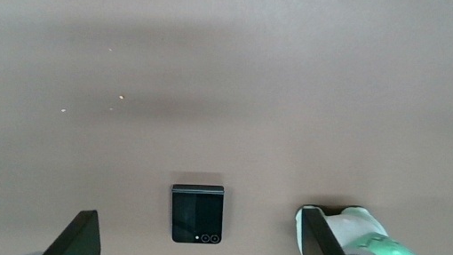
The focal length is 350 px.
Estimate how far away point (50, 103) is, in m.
0.45
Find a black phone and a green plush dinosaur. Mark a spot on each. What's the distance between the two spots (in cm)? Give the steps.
Black phone: at (198, 213), depth ≈ 47.6 cm
Green plush dinosaur: at (367, 236), depth ≈ 36.5 cm
Offset across the image ≈ 18.9 cm
Depth offset = 47.6 - 36.5 = 11.1 cm
Straight-line distance = sqrt(offset across the image^2 + depth offset^2) = sqrt(18.9^2 + 11.1^2) = 21.9 cm
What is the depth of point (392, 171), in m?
0.48
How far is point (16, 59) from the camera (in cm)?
44.2
